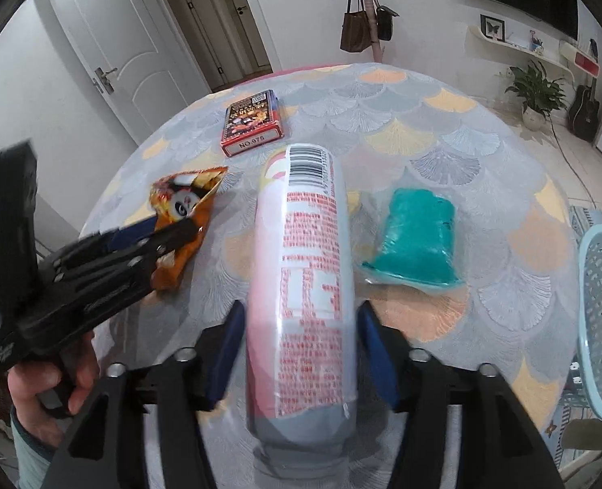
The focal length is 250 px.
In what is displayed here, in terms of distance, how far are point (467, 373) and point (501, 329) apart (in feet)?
0.192

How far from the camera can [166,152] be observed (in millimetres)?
284

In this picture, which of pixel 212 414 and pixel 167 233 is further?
pixel 167 233

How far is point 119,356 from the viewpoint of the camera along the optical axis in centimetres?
14.4

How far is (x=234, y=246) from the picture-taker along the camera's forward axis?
0.555 feet

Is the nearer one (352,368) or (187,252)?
(352,368)

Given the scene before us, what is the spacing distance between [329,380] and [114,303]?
10.7cm

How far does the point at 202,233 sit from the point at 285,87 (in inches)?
9.22

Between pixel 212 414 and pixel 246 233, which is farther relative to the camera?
pixel 246 233

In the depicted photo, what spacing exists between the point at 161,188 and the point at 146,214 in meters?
0.065

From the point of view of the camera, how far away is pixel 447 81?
1.238 m

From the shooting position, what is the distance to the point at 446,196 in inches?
5.72

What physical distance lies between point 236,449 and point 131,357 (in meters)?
0.104

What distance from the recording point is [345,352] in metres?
0.089

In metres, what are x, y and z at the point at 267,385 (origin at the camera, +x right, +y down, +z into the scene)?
(-0.013, 0.054, 0.083)

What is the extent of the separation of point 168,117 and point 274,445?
197.2cm

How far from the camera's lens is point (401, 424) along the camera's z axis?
9.0cm

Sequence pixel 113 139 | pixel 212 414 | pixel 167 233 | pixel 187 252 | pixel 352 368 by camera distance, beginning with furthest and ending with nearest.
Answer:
pixel 113 139, pixel 187 252, pixel 167 233, pixel 212 414, pixel 352 368

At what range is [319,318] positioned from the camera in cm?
8.9

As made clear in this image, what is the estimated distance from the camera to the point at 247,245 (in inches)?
6.57

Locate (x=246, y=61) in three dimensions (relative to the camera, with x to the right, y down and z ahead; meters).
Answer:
(-0.717, -2.380, 2.535)

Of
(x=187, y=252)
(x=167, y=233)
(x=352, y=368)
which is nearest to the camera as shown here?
(x=352, y=368)

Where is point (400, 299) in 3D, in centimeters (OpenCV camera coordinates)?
(5.3, 2.9, 12.4)
